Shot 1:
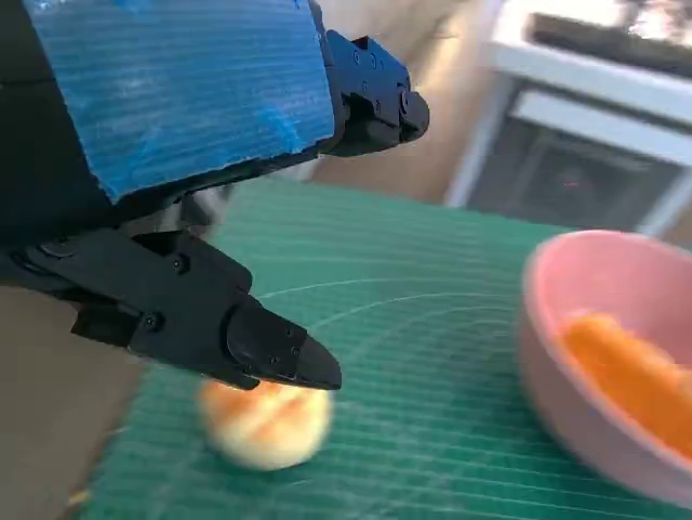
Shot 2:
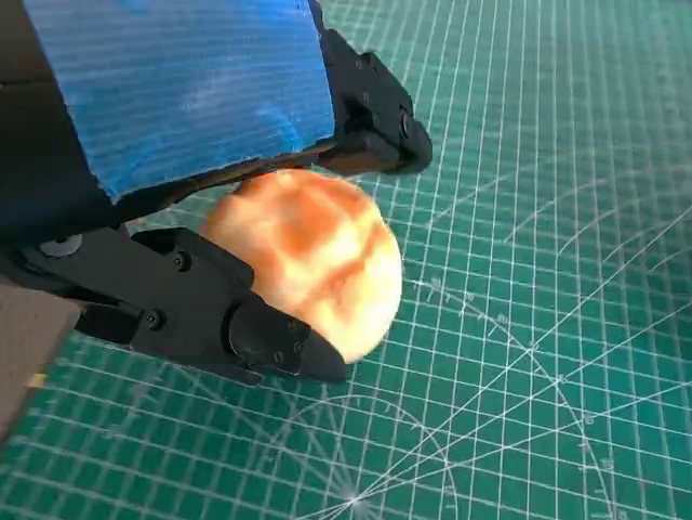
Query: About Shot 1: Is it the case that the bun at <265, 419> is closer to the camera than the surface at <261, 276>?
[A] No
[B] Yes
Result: B
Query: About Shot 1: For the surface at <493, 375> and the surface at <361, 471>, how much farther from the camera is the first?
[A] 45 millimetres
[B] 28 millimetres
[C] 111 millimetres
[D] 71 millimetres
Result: D
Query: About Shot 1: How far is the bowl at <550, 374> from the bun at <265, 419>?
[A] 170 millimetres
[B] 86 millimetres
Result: A
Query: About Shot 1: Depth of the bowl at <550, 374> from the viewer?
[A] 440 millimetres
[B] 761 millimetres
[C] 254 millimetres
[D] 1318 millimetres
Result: C
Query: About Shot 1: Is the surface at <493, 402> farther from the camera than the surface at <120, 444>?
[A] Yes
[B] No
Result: A
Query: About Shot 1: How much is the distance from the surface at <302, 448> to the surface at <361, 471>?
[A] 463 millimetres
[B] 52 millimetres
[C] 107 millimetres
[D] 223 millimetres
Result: B
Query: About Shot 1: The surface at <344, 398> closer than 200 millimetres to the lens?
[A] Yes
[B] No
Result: B
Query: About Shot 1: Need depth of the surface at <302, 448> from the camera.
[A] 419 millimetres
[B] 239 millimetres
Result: B
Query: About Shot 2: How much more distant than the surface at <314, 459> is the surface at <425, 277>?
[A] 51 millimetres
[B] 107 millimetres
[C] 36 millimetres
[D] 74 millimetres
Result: C
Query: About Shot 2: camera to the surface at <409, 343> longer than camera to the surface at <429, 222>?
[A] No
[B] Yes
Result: A
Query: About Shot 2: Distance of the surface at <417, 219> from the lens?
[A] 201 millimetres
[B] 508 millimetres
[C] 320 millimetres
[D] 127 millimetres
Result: A
